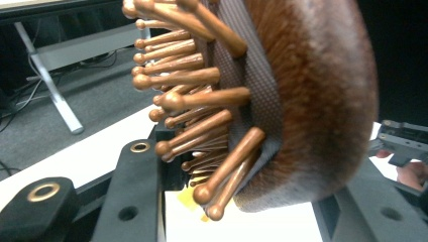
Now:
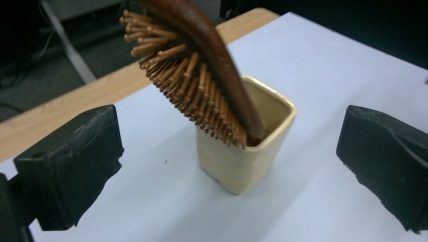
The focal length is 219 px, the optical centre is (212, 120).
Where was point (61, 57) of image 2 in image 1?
[46, 105]
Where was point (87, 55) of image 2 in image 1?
[73, 102]
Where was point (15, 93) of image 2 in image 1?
out of view
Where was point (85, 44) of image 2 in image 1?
[72, 91]
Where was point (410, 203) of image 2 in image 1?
on the gripper
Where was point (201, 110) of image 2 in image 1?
moved
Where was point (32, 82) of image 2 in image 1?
[15, 130]
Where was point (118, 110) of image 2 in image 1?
[95, 176]
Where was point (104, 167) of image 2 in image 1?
on the gripper
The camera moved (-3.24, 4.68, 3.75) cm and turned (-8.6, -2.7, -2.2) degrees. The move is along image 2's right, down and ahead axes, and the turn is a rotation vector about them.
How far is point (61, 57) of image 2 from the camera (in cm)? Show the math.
In image 1: (46, 105)
Lens distortion: small
Without the rotation = (46, 105) rotated by (8.6, 2.7, 2.2) degrees = (59, 66)
Shift in y = 66 - 57 = 9 px, too small to triangulate
Depth ~ 147.0 cm
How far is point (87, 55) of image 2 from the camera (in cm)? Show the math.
In image 1: (73, 102)
Lens distortion: small
Without the rotation = (73, 102) rotated by (8.6, 2.7, 2.2) degrees = (85, 64)
Shift in y = 64 - 55 = 9 px, too small to triangulate
Depth ~ 146.4 cm
